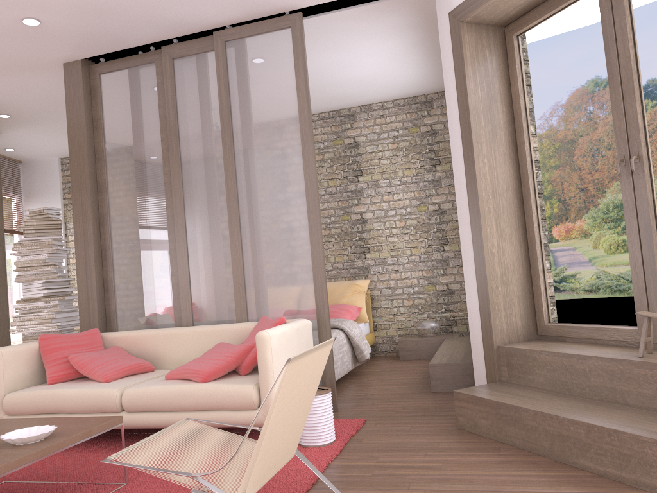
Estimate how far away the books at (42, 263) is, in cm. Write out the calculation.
Edges: (14, 264), (64, 262)
True size ≈ 53.2 cm
Apparent size = √((64 - 14)² + (264 - 262)²) = 50 px
Focal length ≈ 570 px
Depth = focal length · true size / apparent size = 570 · 53.2 / 50 = 606.5 cm
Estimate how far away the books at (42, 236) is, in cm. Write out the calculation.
Edges: (23, 236), (63, 236)
True size ≈ 43.1 cm
Apparent size = 63 - 23 = 40 px
Depth = focal length · true size / apparent size = 570 · 43.1 / 40 = 614.2 cm
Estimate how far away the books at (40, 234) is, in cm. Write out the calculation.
Edges: (23, 234), (62, 233)
True size ≈ 41.8 cm
Apparent size = √((62 - 23)² + (234 - 233)²) = 39 px
Depth = focal length · true size / apparent size = 570 · 41.8 / 39 = 610.9 cm
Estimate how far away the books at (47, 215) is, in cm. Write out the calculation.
Edges: (29, 214), (60, 214)
True size ≈ 34.2 cm
Apparent size = 60 - 29 = 31 px
Depth = focal length · true size / apparent size = 570 · 34.2 / 31 = 628.8 cm
